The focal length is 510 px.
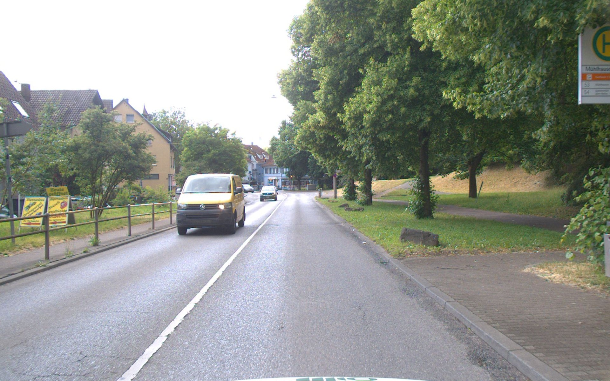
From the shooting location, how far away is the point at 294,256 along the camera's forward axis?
1134 cm

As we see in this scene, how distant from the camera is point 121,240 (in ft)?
47.0

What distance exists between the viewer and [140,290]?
25.5ft

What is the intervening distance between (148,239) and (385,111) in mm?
8114

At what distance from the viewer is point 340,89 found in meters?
19.7

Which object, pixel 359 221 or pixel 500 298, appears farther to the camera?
pixel 359 221

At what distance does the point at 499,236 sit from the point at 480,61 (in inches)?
281

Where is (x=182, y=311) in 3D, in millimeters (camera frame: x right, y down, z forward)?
(-1601, 1483, 6441)

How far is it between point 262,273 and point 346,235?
710cm

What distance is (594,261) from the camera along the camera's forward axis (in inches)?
320

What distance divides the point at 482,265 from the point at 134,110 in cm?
6531

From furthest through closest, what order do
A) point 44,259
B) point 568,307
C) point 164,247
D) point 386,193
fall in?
point 386,193, point 164,247, point 44,259, point 568,307

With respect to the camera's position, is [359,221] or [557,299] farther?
[359,221]

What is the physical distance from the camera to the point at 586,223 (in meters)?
8.18

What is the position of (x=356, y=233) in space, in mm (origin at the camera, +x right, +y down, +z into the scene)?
(1495, 1427, 16593)

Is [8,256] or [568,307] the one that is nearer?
[568,307]

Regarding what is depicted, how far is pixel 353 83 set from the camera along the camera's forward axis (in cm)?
1913

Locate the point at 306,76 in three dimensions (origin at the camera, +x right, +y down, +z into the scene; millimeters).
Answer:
(-257, -6731, 32495)

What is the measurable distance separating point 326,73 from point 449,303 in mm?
13648

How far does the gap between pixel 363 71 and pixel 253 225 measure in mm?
7099

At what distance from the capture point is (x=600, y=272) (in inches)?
300

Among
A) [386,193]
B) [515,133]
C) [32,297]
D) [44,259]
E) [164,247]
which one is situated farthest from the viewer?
[386,193]

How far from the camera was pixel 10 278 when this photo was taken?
8.52 meters
